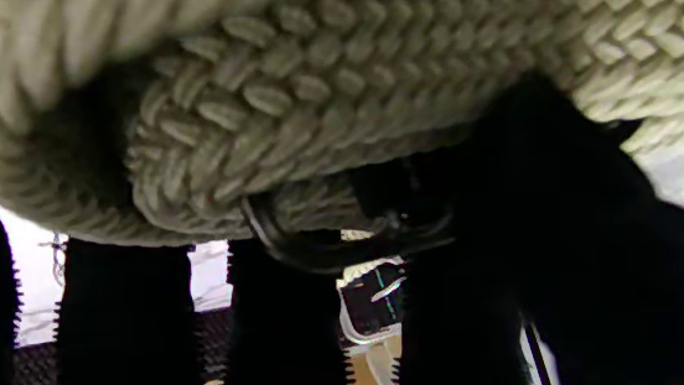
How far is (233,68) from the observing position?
0.058 meters

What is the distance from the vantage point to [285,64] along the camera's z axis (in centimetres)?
5.9

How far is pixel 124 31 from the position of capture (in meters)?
0.053

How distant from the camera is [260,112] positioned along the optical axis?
2.38 inches

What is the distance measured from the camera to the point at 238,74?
5.8cm

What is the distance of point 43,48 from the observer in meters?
0.053

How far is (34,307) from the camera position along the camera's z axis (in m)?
0.249

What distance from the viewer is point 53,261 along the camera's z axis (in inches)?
7.93

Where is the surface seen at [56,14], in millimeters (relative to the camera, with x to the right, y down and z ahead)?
(-23, -14, 51)

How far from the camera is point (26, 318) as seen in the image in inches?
10.24

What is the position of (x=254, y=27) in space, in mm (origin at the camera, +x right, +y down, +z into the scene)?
(-8, -14, 57)

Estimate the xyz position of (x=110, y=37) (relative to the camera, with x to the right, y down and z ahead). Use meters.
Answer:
(-0.019, -0.012, 0.053)
